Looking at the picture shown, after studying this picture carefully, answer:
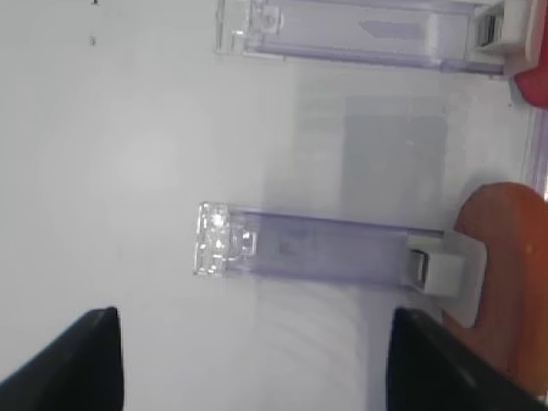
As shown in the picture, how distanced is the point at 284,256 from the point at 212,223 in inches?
1.64

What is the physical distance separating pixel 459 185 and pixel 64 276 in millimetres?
212

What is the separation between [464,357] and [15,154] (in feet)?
0.89

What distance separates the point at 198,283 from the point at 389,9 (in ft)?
0.56

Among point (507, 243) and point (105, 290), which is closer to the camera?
point (507, 243)

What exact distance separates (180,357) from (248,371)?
37 mm

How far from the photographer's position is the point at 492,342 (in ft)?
0.80

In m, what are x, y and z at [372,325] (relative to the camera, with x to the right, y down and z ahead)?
(0.052, 0.063, 0.320)

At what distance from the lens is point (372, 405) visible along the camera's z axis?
32.5 centimetres

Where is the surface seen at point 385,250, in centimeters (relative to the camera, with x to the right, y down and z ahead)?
(5.8, 2.3, 31.5)

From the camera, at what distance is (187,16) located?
0.988ft

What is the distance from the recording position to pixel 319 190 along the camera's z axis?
12.29 inches

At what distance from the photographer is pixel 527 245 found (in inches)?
8.83

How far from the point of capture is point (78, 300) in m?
0.32

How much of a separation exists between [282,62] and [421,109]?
7.5 centimetres

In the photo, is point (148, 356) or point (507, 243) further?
point (148, 356)

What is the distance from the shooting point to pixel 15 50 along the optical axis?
30.2 cm

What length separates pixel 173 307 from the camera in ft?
1.04

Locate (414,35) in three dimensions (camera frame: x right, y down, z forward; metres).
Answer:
(0.071, -0.086, 0.304)

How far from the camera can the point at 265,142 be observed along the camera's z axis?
0.31 metres

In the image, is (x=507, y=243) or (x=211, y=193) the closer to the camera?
(x=507, y=243)
